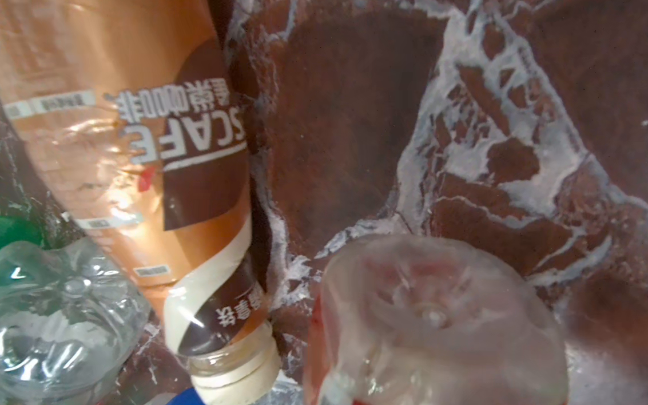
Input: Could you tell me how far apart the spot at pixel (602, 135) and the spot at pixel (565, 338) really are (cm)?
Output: 5.7 cm
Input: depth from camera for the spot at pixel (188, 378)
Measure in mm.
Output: 220 mm
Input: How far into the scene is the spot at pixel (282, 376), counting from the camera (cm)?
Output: 17.9 cm
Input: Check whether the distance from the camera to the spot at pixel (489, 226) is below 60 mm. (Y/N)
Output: N
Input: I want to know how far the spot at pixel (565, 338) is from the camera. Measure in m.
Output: 0.104 m
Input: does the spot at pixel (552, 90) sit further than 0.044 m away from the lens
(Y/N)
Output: Y
